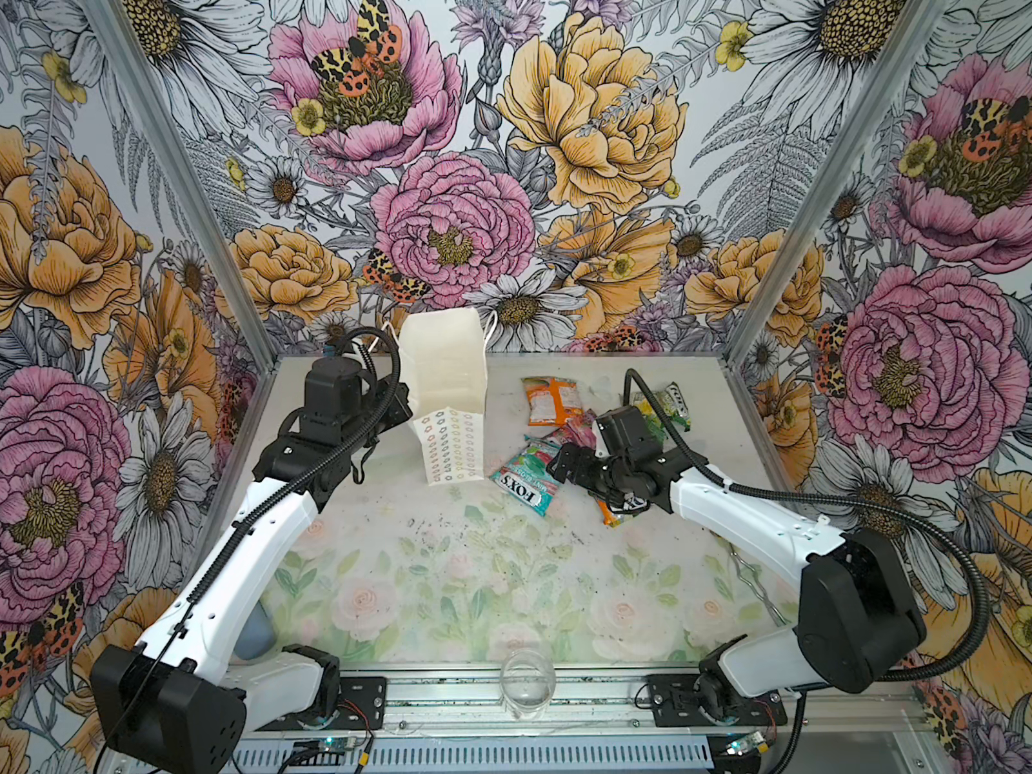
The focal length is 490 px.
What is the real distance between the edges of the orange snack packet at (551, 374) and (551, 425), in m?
0.13
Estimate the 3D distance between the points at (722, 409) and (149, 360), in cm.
117.6
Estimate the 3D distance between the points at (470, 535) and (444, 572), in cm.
8.5
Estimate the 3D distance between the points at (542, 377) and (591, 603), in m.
0.52
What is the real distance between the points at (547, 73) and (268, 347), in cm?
87.7
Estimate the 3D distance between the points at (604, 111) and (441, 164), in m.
0.30
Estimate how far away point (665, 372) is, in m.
1.23
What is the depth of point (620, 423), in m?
0.69
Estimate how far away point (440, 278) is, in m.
1.10
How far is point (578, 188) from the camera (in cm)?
95.0
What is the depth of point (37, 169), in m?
0.62
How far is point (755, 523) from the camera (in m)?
0.51
